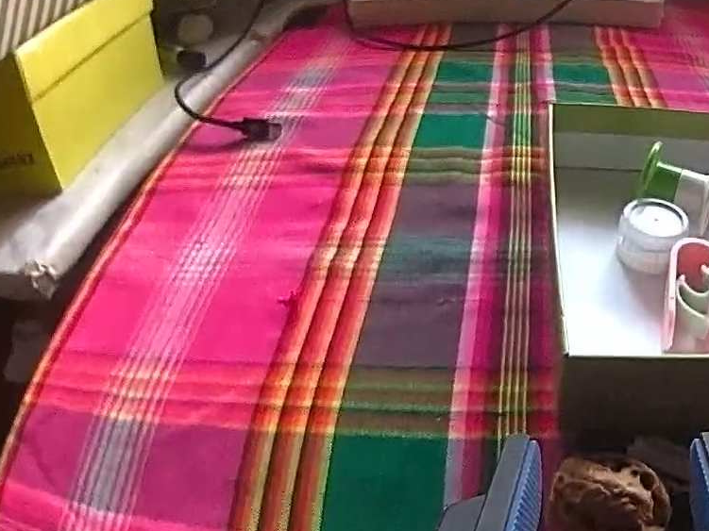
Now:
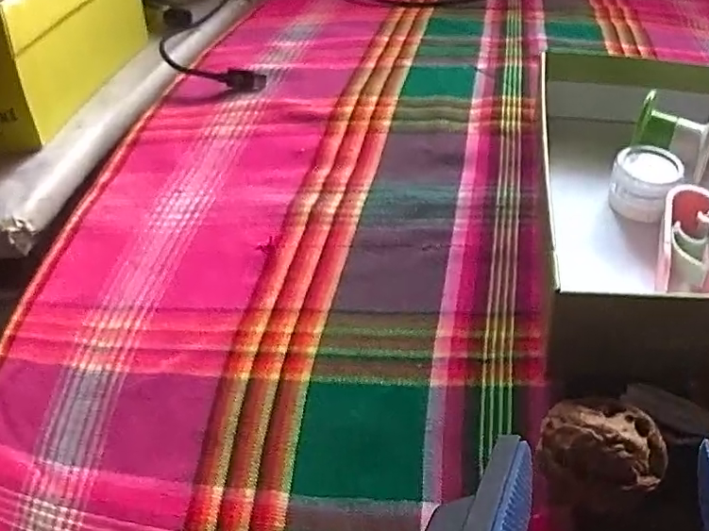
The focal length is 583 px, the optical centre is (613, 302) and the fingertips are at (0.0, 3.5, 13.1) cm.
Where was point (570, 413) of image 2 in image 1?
[579, 469]
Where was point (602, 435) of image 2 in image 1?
[609, 490]
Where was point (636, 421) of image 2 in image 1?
[641, 475]
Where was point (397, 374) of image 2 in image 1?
[417, 428]
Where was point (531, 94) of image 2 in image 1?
[540, 143]
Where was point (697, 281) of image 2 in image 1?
[700, 334]
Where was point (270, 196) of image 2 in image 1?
[289, 249]
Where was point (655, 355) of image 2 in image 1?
[660, 409]
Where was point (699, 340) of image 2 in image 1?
[702, 393]
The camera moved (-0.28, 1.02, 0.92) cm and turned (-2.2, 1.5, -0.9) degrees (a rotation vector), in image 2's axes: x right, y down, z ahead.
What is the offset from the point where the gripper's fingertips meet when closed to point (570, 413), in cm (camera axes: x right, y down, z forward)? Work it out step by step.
Match in image 1: (579, 469)
Lens distortion: too large to triangulate
Estimated depth ≈ 13.4 cm
Right of the camera = (x − centre x) × depth / focal length = (570 − 613) × 13.4 / 583 = -1.0 cm
Down from the camera = (y − centre y) × depth / focal length = (413 − 302) × 13.4 / 583 = 2.6 cm
Offset = (right, down, depth) − fingertips = (-1.0, 2.6, 13.4) − (0.0, 3.5, 13.1) = (-1.0, -0.9, 0.3) cm
Would the fingertips close on that exact spot? maybe
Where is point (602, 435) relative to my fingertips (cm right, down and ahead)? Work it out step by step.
Match in image 1: (609, 490)
Lens distortion: too large to triangulate
Estimated depth ≈ 12.9 cm
Right of the camera = (x − centre x) × depth / focal length = (602 − 613) × 12.9 / 583 = -0.2 cm
Down from the camera = (y − centre y) × depth / focal length = (435 − 302) × 12.9 / 583 = 2.9 cm
Offset = (right, down, depth) − fingertips = (-0.2, 2.9, 12.9) − (0.0, 3.5, 13.1) = (-0.2, -0.6, -0.2) cm
Would the fingertips close on that exact spot? yes
